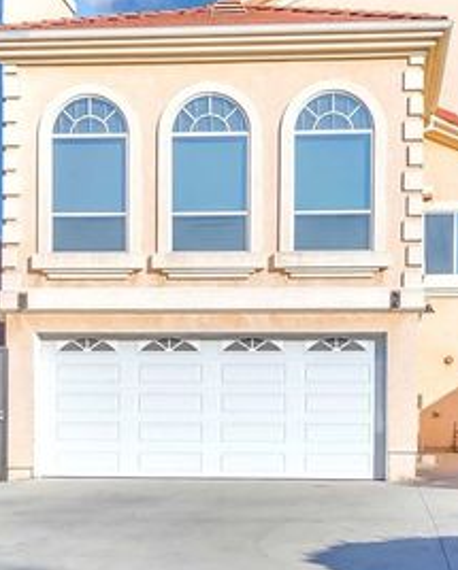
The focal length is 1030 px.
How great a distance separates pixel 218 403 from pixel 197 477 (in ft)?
3.70

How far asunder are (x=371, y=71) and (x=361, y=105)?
1.79ft

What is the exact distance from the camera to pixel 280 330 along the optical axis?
1546cm

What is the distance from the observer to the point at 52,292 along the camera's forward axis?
15.7 m

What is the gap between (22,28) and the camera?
15.6 m

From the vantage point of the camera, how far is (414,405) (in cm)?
1529

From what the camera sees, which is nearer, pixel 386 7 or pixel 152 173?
pixel 152 173

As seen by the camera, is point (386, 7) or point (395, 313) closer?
point (395, 313)

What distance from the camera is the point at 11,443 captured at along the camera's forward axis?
52.1ft

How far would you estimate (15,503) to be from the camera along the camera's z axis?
518 inches

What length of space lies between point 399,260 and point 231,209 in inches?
104

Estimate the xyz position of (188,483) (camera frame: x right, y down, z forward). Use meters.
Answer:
(-0.57, 2.81, 14.98)

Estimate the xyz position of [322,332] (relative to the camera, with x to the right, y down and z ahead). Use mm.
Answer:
(1399, 703, 15430)

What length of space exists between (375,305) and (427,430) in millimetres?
6013

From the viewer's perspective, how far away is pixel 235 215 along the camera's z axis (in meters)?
15.5

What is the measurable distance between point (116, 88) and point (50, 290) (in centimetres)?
327

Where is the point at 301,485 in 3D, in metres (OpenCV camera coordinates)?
(1.01, 2.78, 14.60)

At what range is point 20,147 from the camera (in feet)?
52.1

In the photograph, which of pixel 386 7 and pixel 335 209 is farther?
pixel 386 7

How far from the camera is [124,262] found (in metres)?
15.6

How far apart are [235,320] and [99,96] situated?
4047 millimetres
